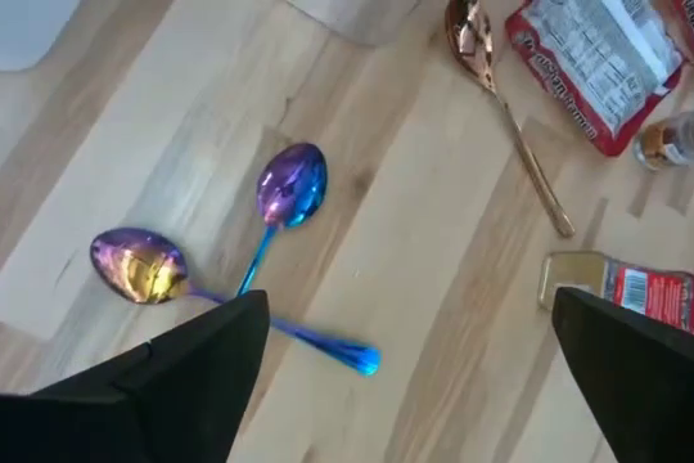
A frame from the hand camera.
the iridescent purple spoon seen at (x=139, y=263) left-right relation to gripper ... left
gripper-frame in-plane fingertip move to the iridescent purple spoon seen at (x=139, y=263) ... 15.7 cm to the left, 4.6 cm down
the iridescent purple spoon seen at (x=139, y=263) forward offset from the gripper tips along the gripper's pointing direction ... 13.3 cm
